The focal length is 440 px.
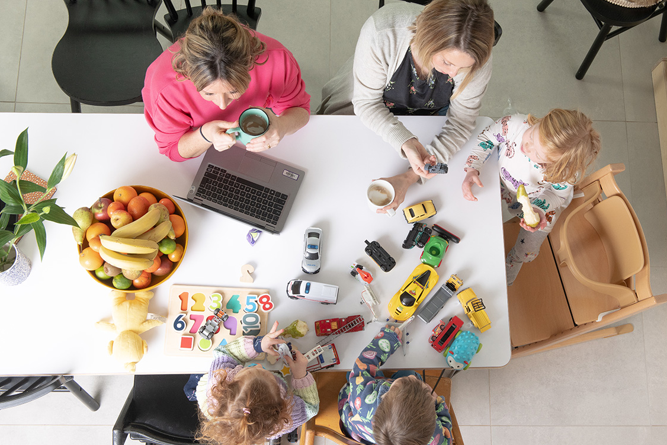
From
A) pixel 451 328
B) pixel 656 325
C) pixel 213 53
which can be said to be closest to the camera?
pixel 213 53

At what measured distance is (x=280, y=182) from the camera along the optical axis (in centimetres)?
149

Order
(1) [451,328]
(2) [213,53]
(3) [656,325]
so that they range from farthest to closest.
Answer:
(3) [656,325] > (1) [451,328] > (2) [213,53]

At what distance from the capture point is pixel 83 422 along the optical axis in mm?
2113

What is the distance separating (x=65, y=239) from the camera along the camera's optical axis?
1.41 meters

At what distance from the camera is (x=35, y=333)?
135cm

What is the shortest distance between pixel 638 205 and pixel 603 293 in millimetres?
1117

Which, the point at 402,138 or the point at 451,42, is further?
the point at 402,138

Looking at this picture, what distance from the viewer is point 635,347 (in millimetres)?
2271

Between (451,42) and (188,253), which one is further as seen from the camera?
(188,253)

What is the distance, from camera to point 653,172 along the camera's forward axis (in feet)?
8.06

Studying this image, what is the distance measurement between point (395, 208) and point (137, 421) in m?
1.22

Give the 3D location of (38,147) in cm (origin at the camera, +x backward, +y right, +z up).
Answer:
(-147, -99, 25)

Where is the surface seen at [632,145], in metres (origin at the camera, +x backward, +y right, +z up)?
(-2.49, 1.69, 0.44)

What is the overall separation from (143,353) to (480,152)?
1.28 metres

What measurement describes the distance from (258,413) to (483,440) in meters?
1.43

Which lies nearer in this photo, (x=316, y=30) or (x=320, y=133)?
(x=320, y=133)

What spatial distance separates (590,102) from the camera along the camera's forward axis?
2.54 meters

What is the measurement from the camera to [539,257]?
5.98 feet

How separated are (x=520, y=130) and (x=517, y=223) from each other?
20.1 inches

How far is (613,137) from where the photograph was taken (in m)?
2.50

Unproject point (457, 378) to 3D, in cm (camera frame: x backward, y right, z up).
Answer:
(-222, 63, -79)

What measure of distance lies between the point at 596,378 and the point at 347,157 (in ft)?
5.89
